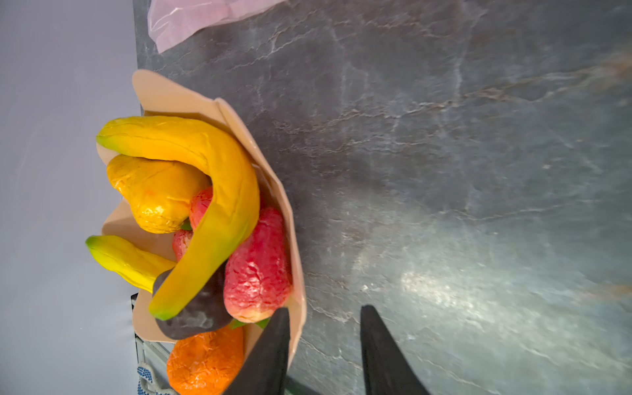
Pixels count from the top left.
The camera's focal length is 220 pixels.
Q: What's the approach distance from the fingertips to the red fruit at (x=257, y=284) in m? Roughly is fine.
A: 0.03
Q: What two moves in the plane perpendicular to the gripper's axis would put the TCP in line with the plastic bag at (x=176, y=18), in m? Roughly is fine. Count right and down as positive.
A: -0.12, -0.13
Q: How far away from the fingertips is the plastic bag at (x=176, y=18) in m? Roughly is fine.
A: 0.25
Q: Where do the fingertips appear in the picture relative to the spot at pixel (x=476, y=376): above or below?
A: above
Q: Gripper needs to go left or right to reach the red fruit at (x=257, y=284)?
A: left
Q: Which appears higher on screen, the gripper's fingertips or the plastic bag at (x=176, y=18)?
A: the plastic bag at (x=176, y=18)
